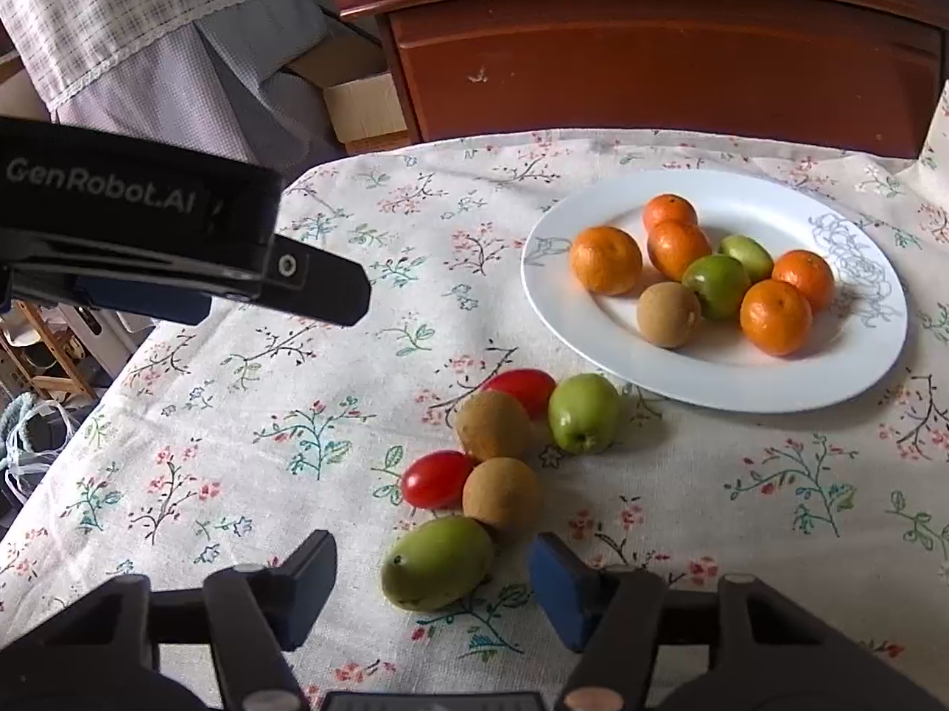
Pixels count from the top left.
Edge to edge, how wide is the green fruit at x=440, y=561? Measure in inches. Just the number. 1.0
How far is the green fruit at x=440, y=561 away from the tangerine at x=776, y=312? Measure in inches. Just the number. 6.5
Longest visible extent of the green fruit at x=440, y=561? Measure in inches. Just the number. 1.4
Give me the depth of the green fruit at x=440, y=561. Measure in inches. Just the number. 6.3
